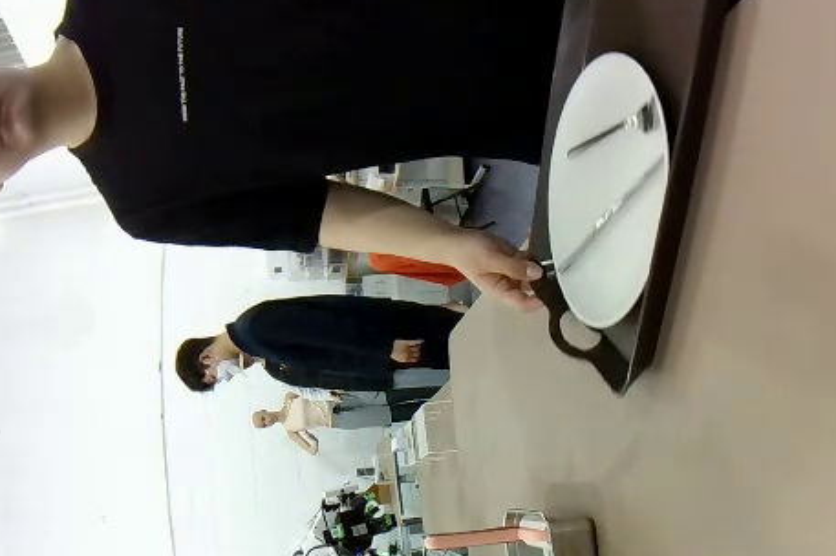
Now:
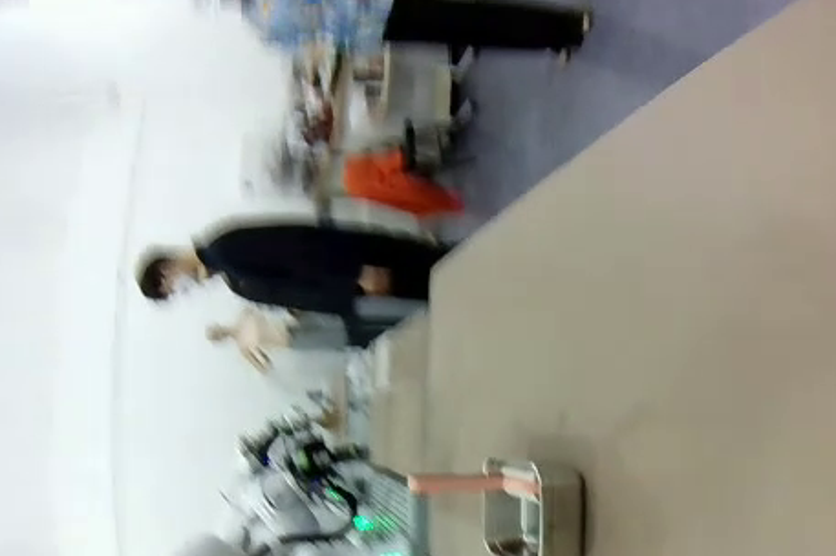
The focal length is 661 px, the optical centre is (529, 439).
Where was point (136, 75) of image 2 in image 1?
hidden
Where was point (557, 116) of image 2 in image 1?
hidden
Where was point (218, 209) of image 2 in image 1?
[250, 297]
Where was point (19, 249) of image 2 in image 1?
[58, 352]
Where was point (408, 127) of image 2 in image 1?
[425, 197]
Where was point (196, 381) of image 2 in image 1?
[246, 468]
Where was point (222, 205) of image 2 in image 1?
[254, 293]
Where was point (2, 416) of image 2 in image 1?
[56, 514]
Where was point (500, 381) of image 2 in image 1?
[515, 436]
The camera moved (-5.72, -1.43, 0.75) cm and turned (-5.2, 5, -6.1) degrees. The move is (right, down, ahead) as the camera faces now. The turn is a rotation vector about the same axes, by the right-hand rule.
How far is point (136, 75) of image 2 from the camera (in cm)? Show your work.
Match in image 1: hidden, so can't triangulate
Estimated depth ≈ 350.9 cm
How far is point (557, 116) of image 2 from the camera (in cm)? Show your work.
Match in image 1: hidden, so can't triangulate
Estimated depth ≈ 274.4 cm
